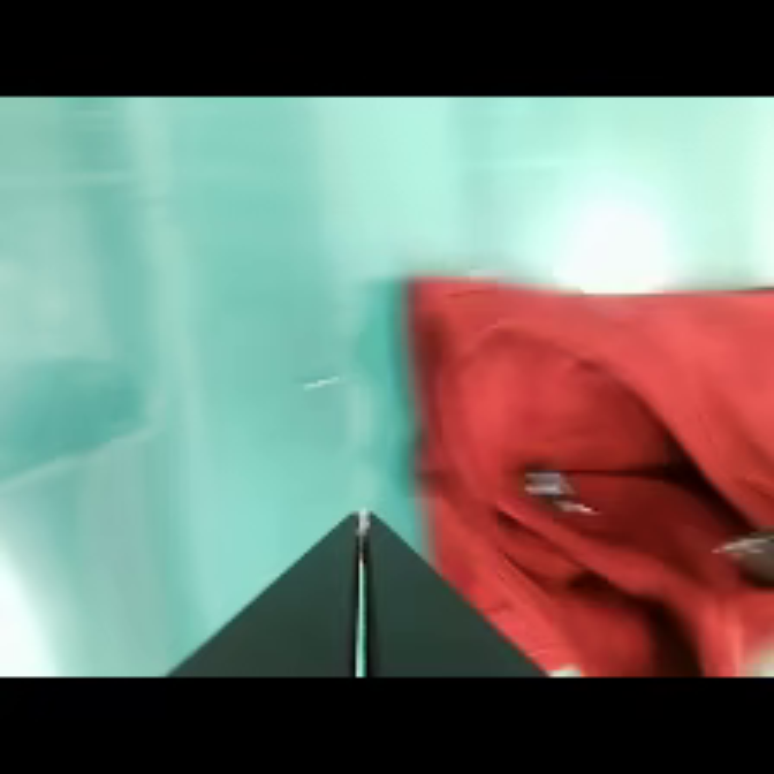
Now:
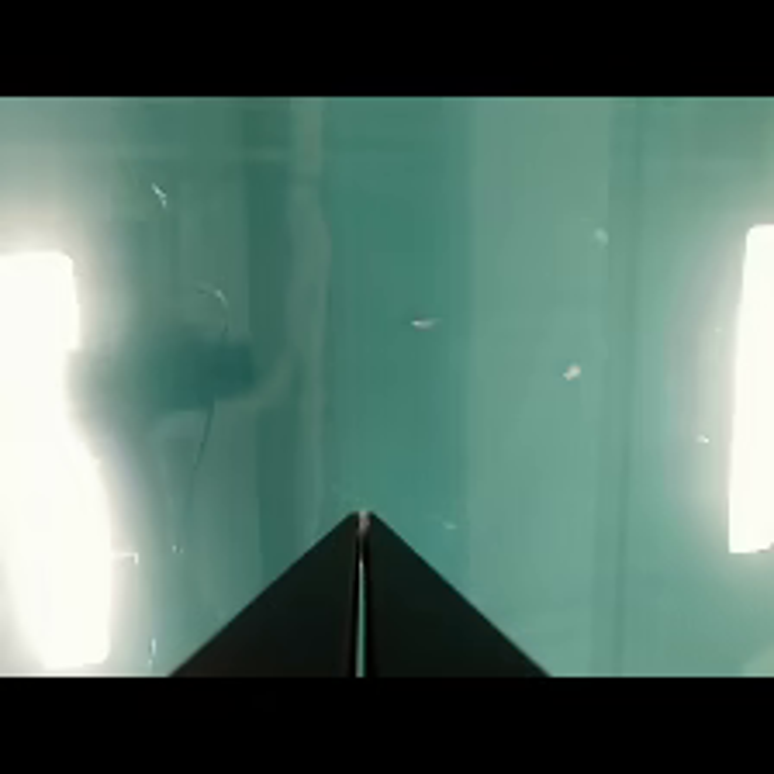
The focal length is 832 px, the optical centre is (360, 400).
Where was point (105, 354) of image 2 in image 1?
out of view
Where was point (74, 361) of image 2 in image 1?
out of view
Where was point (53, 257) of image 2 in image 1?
out of view
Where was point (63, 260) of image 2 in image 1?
out of view
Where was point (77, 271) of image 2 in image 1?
out of view
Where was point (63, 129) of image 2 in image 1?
out of view
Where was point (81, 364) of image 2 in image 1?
out of view
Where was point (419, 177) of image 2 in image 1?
[300, 231]
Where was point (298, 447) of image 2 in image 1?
[199, 532]
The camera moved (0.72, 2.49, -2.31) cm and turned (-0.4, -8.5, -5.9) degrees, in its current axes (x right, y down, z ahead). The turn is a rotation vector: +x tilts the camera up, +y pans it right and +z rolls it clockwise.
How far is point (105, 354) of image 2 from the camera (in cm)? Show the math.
In image 1: out of view, so can't triangulate
Depth by eye ≈ 32.8 cm
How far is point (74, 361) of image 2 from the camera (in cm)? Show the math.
In image 1: out of view, so can't triangulate
Depth by eye ≈ 32.5 cm
